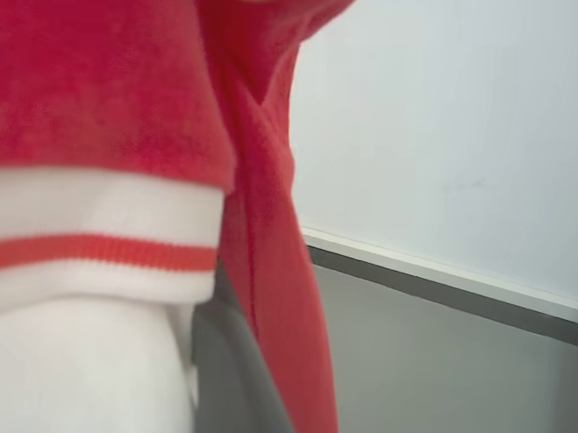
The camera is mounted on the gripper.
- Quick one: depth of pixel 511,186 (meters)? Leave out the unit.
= 0.541
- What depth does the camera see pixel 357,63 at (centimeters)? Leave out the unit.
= 53.2
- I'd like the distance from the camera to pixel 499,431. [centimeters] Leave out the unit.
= 54.6
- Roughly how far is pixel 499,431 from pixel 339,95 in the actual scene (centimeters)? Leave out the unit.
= 44.5
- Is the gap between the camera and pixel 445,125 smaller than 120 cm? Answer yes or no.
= yes
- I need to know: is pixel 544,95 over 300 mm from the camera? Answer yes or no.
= yes
